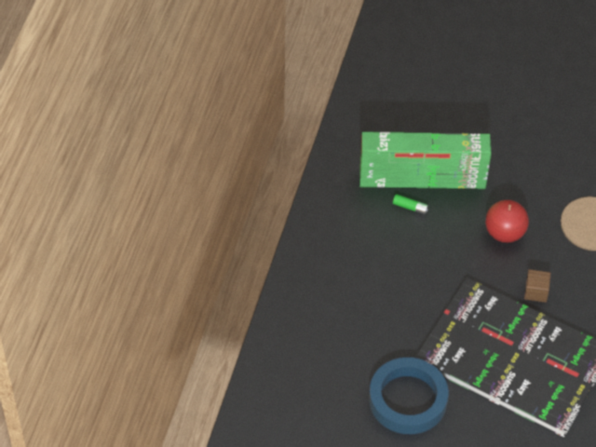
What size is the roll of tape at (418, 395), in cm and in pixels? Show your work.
True span: about 10.4 cm
Opposite edges: (370, 395), (447, 395)
Apparent span = 447 - 370 = 77 px
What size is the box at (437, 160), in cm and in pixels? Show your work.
True span: about 18.7 cm
Opposite edges: (360, 159), (489, 161)
Apparent span = sqrt((489 - 360)^2 + (161 - 159)^2) = 129 px
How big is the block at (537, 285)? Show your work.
True span: about 4.2 cm
Opposite edges: (535, 300), (539, 271)
Apparent span = sqrt((539 - 535)^2 + (300 - 271)^2) = 29 px
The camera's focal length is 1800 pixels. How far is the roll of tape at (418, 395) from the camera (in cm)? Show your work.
Depth = focal length * true span / apparent span = 1800 * 10.4 / 77 = 243.1 cm
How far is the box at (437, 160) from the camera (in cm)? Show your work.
Depth = focal length * true span / apparent span = 1800 * 18.7 / 129 = 260.9 cm
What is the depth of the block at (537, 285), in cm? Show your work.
Depth = focal length * true span / apparent span = 1800 * 4.2 / 29 = 260.7 cm
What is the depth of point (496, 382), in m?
2.458
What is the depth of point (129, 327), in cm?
281.3
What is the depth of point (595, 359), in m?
2.481
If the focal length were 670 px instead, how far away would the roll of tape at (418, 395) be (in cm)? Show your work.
Depth = focal length * true span / apparent span = 670 * 10.4 / 77 = 90.5 cm
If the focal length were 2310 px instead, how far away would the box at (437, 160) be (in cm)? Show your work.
Depth = focal length * true span / apparent span = 2310 * 18.7 / 129 = 334.9 cm
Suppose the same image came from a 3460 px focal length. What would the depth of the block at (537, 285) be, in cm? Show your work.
Depth = focal length * true span / apparent span = 3460 * 4.2 / 29 = 501.1 cm
